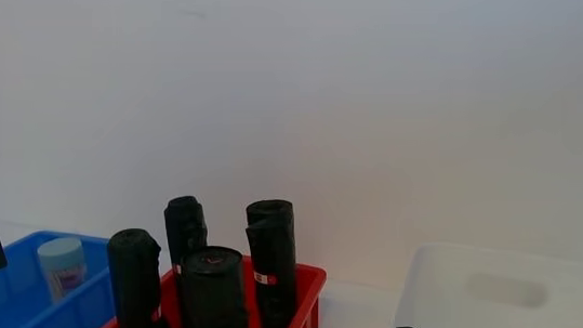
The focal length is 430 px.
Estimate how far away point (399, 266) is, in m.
0.57
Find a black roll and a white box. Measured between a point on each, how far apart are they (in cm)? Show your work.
Black roll: pixel (269, 217), depth ≈ 41.1 cm
White box: pixel (560, 323), depth ≈ 42.5 cm
Gap in the image plane ≈ 31.0 cm
Depth gap = 42.5 - 41.1 = 1.4 cm
Straight-line distance = sqrt(gap in the image plane^2 + depth gap^2) = sqrt(31.0^2 + 1.4^2) = 31.0 cm
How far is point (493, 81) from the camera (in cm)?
45.0
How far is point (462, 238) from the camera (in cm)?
52.4
